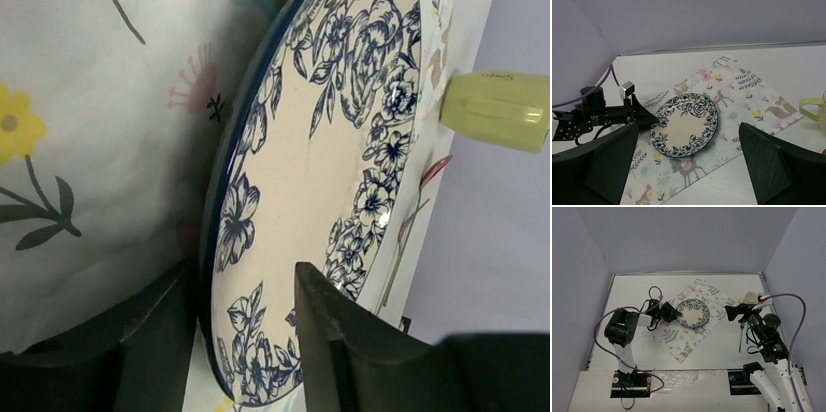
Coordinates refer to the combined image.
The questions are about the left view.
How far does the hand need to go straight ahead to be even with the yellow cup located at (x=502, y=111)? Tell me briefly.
288 mm along the approach axis.
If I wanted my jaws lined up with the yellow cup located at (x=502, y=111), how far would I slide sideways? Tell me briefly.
Approximately 256 mm right.
